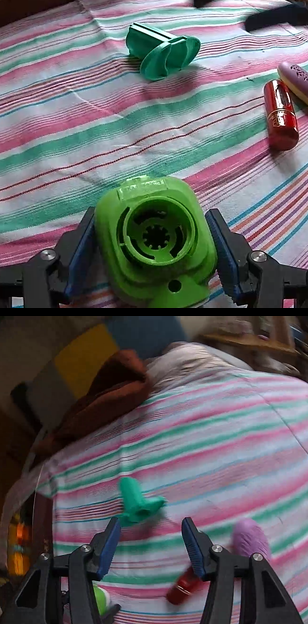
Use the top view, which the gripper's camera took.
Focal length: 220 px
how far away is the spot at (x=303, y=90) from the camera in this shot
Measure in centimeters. 17.9 cm.
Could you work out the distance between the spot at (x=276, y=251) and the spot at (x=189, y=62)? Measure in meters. 0.185 m.
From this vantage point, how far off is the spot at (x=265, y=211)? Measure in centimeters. 12.8 cm.
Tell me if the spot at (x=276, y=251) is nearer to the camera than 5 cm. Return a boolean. False
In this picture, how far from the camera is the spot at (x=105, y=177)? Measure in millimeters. 135 mm.
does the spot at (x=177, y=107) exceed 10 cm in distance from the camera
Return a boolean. True
